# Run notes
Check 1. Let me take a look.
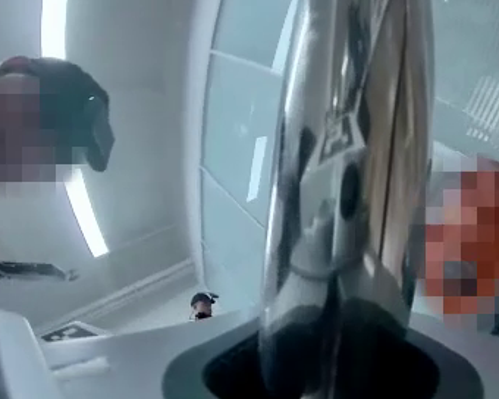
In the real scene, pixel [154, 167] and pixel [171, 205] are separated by 0.60 metres, point to point.
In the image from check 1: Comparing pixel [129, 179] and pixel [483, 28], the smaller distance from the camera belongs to pixel [483, 28].
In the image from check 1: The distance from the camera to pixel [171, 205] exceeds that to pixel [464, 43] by 3.06 metres.
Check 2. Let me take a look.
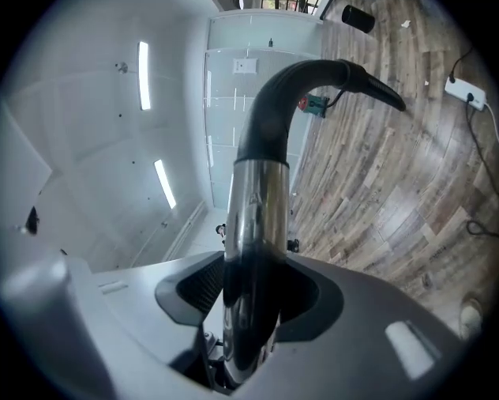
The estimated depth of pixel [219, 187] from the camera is 3.60 metres.
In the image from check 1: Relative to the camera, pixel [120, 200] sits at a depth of 3.21 metres.
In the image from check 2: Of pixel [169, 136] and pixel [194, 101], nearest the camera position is pixel [194, 101].
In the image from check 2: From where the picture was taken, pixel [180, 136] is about 2.73 metres away.
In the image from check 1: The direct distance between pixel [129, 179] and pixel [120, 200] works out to 0.32 metres.
